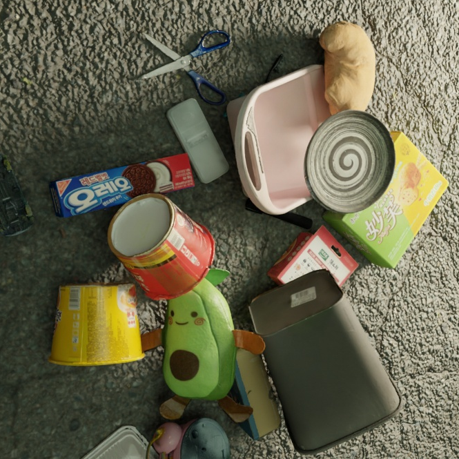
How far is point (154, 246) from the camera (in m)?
0.881
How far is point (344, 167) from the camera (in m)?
1.075
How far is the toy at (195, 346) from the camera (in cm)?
98.2
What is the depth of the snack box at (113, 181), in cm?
96.1
